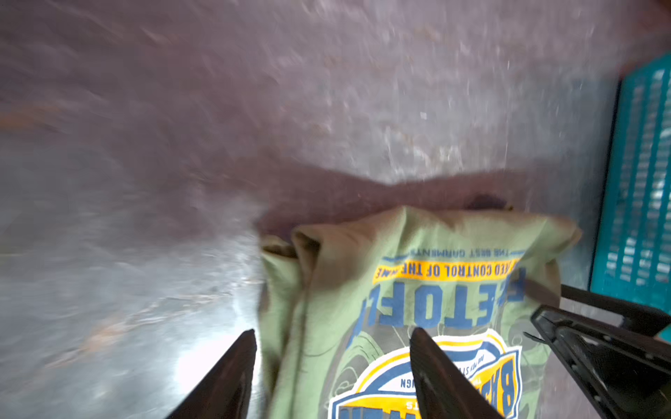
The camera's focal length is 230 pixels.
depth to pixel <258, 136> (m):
0.14
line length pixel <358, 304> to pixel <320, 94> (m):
0.13
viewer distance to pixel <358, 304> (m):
0.15
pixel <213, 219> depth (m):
0.13
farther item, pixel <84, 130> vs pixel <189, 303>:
pixel <189, 303>
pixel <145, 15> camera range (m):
0.11
